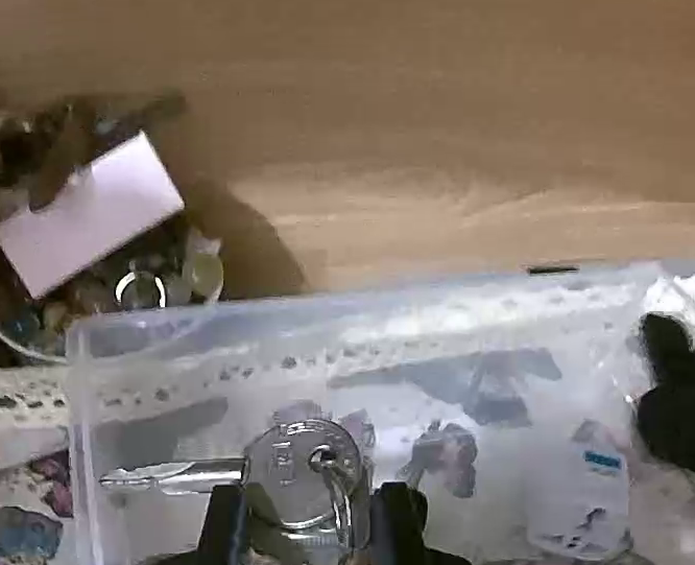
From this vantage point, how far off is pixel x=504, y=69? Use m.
0.337 meters
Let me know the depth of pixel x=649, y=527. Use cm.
24.2 centimeters
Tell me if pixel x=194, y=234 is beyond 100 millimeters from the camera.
yes
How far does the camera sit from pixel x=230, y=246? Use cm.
34.4 centimeters
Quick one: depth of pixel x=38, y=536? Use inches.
7.7 inches
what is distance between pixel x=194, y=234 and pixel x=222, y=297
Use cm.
7.5 centimeters
